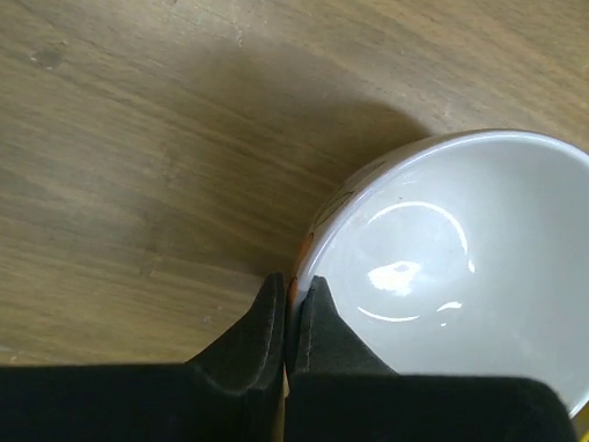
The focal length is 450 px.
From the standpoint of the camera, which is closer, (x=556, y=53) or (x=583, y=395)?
(x=583, y=395)

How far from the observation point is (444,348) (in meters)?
0.179

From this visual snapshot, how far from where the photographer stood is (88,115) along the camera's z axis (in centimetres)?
15.6

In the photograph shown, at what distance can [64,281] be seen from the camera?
172mm

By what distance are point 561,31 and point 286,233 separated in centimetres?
13.6

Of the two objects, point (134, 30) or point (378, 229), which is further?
point (378, 229)

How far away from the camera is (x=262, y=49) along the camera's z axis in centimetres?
15.9

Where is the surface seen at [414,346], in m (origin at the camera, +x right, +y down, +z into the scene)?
(0.049, 0.051, 0.182)

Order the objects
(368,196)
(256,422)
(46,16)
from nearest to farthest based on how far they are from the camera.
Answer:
(256,422)
(368,196)
(46,16)

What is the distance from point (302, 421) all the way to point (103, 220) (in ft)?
0.504

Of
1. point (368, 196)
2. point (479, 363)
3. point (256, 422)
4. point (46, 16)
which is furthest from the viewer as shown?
point (479, 363)

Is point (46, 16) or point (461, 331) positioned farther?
point (461, 331)

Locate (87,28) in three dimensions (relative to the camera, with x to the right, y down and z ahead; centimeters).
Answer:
(-6.6, -6.2, 14.9)

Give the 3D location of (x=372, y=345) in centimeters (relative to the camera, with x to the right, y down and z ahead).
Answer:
(3.2, 5.0, 18.1)

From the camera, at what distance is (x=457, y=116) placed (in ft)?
0.583

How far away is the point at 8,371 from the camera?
0.035 m

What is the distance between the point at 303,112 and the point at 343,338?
0.100 meters

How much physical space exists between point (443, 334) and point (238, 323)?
11.1 centimetres

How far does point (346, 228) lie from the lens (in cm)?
17.2

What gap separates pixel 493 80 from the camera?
17.6 cm

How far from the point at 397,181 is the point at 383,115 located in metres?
0.028

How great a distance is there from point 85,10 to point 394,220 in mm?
127

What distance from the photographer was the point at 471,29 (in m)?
0.168
